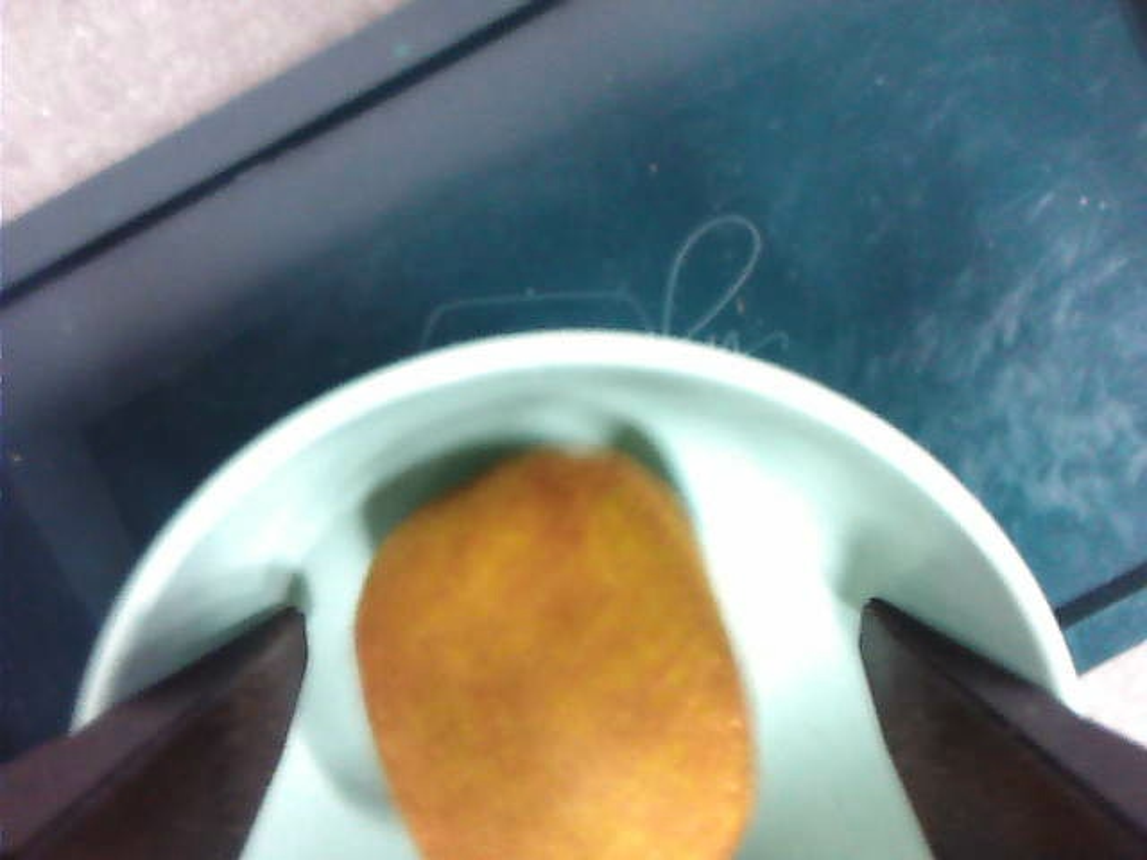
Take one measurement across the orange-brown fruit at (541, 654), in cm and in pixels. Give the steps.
Actual size ≈ 5.1 cm
Edge pixels: (357, 654), (732, 654)
Size in pixels = 732 − 357 = 375 px
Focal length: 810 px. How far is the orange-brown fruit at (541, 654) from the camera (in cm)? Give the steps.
Distance = focal length × actual size ÷ size in pixels = 810 × 5.1 ÷ 375 = 11.0 cm
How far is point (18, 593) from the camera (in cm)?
15.6
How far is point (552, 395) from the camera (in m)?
0.114
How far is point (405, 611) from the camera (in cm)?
10.8
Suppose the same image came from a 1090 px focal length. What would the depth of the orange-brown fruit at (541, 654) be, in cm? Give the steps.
Distance = focal length × actual size ÷ size in pixels = 1090 × 5.1 ÷ 375 = 14.8 cm
